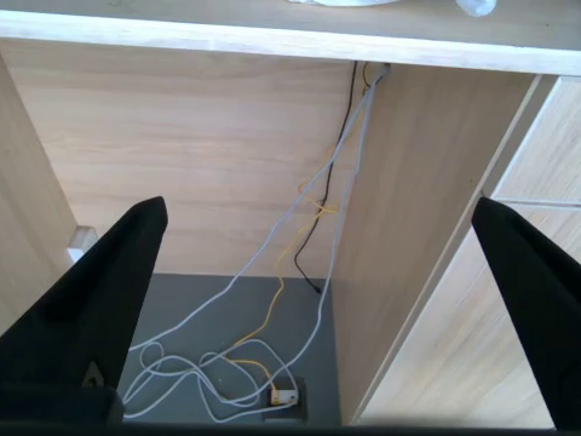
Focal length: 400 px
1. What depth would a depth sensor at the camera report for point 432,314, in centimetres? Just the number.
52.7
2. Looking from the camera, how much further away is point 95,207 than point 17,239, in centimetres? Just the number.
20.7
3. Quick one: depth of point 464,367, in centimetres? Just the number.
64.3
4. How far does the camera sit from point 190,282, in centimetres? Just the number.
122.6
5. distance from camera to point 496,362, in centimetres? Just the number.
62.4
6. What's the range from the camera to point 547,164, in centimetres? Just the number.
34.8
